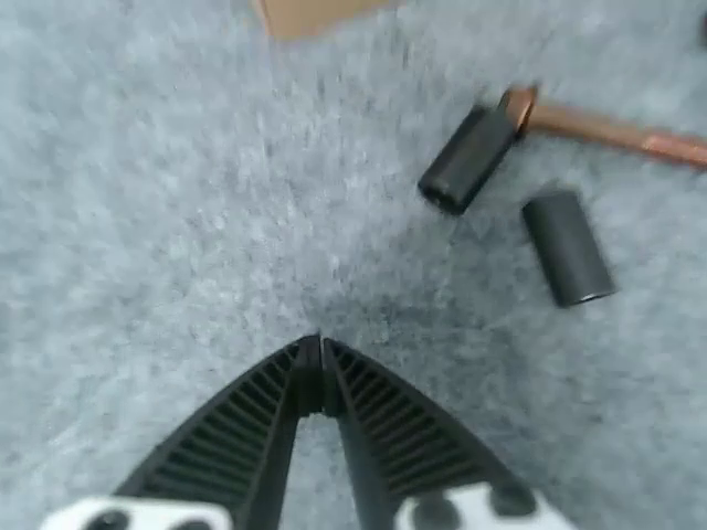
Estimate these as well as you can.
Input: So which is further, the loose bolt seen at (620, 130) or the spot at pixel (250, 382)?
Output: The loose bolt seen at (620, 130)
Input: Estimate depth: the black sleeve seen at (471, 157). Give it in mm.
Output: About 157 mm
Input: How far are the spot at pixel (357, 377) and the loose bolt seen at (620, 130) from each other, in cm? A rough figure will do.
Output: About 12 cm
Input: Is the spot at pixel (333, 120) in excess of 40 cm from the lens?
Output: No
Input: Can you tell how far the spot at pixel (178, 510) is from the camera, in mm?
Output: About 71 mm
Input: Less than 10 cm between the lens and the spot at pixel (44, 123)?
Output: No
